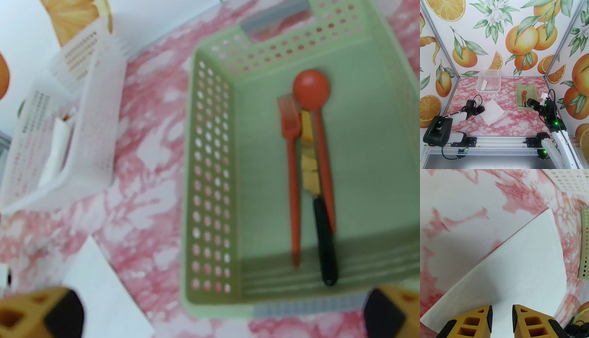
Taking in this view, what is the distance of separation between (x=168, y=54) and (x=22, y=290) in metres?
0.549

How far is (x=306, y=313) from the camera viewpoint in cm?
19.1

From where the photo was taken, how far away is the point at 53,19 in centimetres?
55.1

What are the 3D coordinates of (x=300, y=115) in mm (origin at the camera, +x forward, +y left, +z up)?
(340, -96, 57)

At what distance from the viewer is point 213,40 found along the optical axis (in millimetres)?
355

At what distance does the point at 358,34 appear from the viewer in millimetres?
323

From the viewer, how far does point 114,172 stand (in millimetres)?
501

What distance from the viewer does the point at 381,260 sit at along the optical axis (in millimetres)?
244

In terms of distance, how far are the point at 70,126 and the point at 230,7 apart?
0.380 metres

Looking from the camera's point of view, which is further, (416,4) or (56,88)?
(56,88)

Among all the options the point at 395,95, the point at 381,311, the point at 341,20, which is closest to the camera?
the point at 381,311

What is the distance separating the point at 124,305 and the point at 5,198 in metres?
0.315

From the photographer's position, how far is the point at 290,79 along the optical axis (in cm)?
37.0

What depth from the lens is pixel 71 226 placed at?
52.0 centimetres

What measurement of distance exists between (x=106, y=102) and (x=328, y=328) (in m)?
0.447

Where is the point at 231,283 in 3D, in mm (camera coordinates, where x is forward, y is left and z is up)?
(302, -19, -109)

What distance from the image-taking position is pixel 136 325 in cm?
36.5

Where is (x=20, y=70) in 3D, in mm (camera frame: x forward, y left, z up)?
(654, 453, 225)

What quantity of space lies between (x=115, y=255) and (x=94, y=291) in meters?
0.067

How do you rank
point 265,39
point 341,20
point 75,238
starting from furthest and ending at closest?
1. point 75,238
2. point 265,39
3. point 341,20

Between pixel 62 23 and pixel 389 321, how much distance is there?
2.244ft

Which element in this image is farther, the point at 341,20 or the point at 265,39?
the point at 265,39

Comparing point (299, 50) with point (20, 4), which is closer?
point (299, 50)
